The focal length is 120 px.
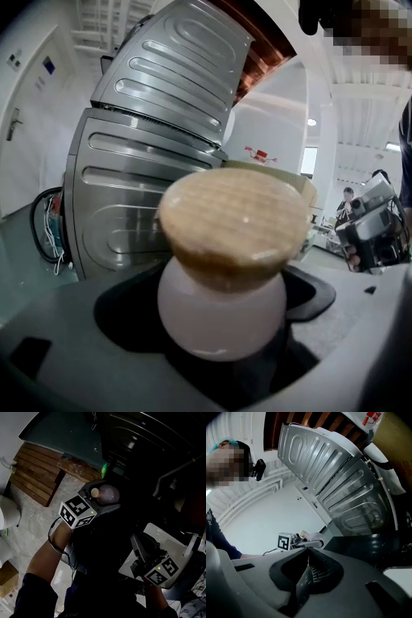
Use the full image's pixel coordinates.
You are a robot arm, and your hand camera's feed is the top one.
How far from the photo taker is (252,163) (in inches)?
24.91

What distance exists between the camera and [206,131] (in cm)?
41.0

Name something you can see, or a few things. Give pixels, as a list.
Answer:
- stopper [234,216]

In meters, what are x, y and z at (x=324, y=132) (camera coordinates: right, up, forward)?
(1.703, 1.090, 1.129)

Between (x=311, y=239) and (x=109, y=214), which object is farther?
(x=311, y=239)

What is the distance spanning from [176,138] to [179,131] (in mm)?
30

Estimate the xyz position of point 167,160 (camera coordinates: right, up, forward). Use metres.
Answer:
(-0.125, 0.145, 0.375)

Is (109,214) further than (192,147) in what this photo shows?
No

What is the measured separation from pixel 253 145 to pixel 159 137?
1273 mm

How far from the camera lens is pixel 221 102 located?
1.302 ft

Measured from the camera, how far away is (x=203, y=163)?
446mm

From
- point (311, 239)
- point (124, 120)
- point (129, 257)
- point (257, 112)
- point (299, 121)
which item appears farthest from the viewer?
point (257, 112)

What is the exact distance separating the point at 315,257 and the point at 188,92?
0.779m

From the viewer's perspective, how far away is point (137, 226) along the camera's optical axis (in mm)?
379

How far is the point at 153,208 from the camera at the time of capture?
394 mm

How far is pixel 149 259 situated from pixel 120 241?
0.129 meters

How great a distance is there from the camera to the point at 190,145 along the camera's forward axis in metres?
0.397

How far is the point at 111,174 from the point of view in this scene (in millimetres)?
300
